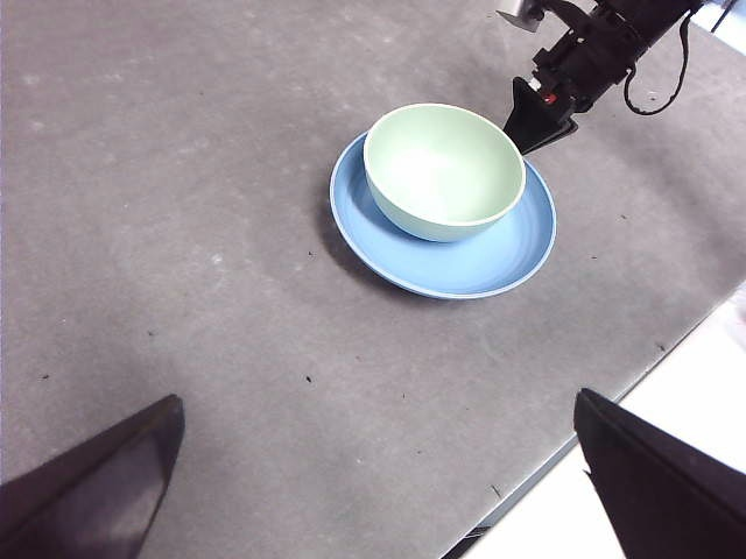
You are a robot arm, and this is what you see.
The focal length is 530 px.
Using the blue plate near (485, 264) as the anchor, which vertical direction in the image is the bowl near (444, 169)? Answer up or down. up
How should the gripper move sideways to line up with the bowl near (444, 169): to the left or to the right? right
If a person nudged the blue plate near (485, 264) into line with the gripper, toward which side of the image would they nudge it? left
